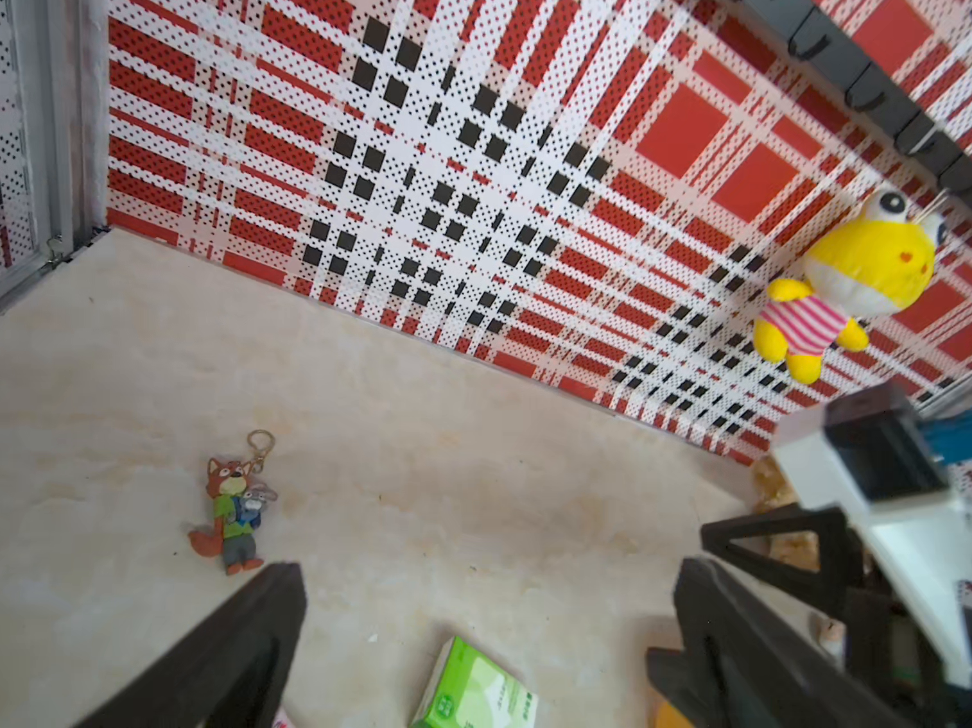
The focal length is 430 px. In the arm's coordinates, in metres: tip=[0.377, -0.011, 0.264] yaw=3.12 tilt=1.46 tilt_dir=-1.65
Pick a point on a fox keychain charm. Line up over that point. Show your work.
Fox keychain charm: pixel (240, 496)
Spot straight below the gripper: below the picture
Error right in the picture: about -0.078 m
Error up in the picture: about 0.148 m
Picture right, in the arm's axes = (cos(yaw), sin(yaw)) = (cos(3.12), sin(3.12)) = (-1.000, 0.022)
Picture up, in the arm's axes = (-sin(yaw), cos(yaw)) = (-0.022, -1.000)
Move = error right * picture right + error up * picture up = -0.078 * (-1.000, 0.022) + 0.148 * (-0.022, -1.000) = (0.075, -0.150) m
Target = tip + move = (0.377, -0.011) + (0.075, -0.150) = (0.452, -0.161) m
Length of the move = sqrt(0.075^2 + (-0.150)^2) = 0.168 m
Lined up to begin with (within 0.02 m)? 0.168 >= 0.02, so no
